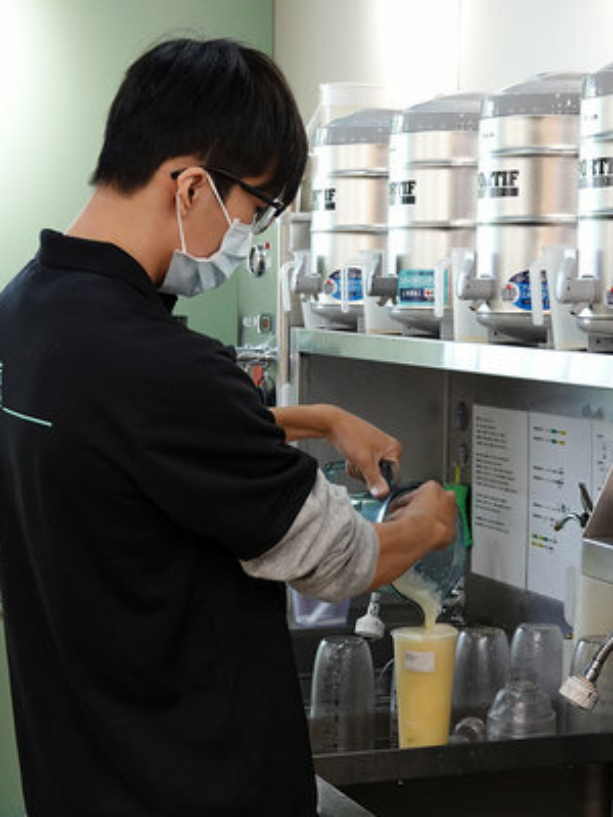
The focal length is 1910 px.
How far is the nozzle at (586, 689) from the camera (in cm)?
252.0
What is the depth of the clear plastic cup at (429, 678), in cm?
255.0
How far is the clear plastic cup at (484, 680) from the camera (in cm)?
269.0
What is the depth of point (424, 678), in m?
2.505
